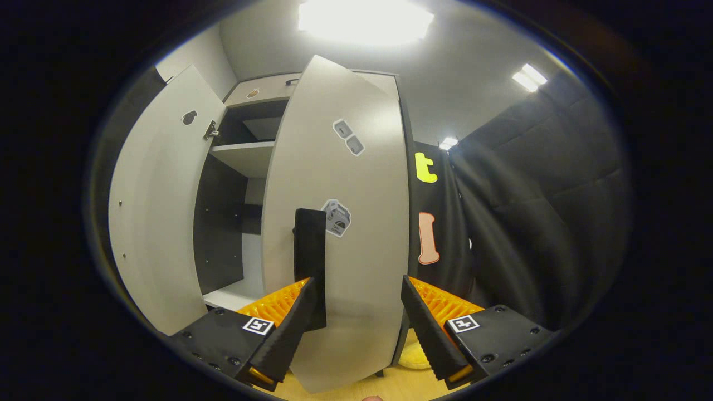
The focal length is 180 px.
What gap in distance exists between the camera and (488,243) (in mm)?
778

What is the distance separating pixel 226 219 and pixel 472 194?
1.302 meters

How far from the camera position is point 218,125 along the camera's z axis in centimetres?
34.3

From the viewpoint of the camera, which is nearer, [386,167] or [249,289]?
[386,167]

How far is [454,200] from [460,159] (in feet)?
1.237

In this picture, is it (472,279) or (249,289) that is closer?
(249,289)

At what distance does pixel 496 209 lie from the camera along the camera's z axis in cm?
76.9

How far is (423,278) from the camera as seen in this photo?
833 millimetres

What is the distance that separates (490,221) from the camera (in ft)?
2.628

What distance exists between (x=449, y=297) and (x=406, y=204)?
0.245 m

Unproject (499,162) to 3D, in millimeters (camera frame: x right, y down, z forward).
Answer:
(838, -273, 754)

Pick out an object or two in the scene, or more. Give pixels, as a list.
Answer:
- dark handle [310, 262]

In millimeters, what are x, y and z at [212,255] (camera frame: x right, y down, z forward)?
(-426, 172, 374)

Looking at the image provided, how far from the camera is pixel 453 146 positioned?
119.2cm

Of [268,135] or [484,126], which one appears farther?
[484,126]

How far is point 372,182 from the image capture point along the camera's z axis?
30.2cm

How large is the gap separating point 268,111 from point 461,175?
122.4 cm

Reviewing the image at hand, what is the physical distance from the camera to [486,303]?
639 mm
